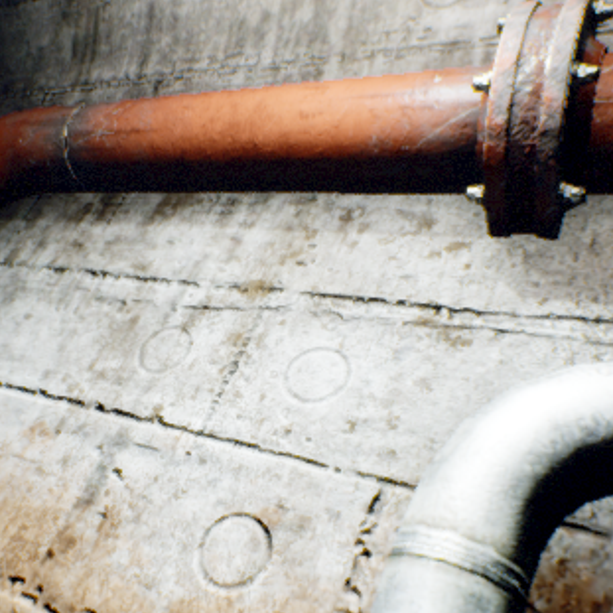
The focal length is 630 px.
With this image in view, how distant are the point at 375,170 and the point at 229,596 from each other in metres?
0.79

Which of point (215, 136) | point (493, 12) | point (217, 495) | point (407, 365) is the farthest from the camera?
point (493, 12)

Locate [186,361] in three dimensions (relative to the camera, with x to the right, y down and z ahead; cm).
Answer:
(-23, 11, 117)

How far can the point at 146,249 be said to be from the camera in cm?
145

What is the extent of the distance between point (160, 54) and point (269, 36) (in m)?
0.35

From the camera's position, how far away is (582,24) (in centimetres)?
103

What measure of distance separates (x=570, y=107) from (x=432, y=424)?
0.52m

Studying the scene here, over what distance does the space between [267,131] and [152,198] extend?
1.38 feet

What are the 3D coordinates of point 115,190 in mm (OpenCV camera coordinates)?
(-488, -287, 1574)

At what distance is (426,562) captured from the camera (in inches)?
25.6

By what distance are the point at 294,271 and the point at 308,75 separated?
1.91 ft

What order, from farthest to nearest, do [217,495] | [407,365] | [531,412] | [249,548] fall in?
[407,365]
[217,495]
[249,548]
[531,412]

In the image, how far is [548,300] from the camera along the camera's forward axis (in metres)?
1.06

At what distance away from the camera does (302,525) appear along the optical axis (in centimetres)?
89

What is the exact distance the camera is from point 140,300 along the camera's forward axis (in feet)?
4.37

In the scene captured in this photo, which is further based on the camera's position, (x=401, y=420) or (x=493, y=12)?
(x=493, y=12)

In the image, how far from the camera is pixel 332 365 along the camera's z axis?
1079 millimetres

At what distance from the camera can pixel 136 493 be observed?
100 centimetres

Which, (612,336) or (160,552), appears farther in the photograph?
(612,336)

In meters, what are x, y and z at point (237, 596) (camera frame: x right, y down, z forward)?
(-0.10, 0.41, 0.84)

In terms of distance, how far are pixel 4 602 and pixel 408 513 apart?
2.21 ft

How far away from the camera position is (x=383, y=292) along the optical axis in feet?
3.81

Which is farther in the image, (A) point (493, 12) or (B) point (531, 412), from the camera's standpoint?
(A) point (493, 12)
